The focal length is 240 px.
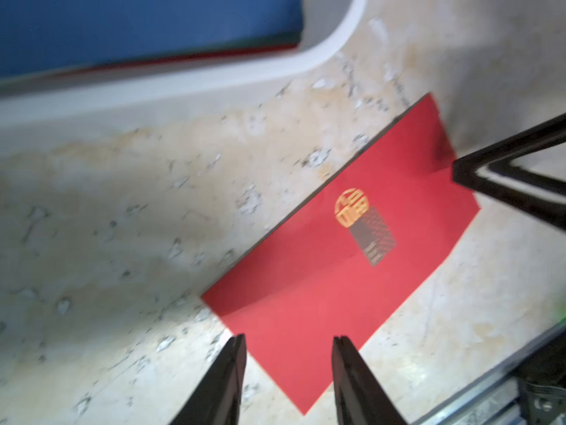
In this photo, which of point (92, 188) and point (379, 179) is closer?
point (92, 188)

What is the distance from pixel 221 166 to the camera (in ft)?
0.469

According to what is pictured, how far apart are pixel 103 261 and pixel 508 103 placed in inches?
13.48

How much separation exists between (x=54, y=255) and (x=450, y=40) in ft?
0.999

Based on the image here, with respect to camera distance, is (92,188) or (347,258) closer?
(92,188)

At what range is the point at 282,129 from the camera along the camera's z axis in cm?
15.3

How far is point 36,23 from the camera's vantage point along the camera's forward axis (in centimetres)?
9.9

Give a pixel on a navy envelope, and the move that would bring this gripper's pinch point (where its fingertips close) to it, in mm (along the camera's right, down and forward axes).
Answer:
(111, 30), offset (-79, -125, 12)

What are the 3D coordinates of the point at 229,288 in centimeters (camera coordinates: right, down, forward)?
(-3.2, 4.3, 14.7)

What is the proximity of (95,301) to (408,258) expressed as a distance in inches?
8.14

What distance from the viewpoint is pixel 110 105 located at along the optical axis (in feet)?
0.235

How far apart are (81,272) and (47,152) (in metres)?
0.057

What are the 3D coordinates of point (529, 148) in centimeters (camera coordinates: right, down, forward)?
(12.9, -3.1, 11.8)

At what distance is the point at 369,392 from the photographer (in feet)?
0.216

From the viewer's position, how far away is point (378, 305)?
0.589ft

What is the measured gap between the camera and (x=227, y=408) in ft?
0.261

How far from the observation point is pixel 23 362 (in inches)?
4.70

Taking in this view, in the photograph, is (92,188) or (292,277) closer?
(92,188)
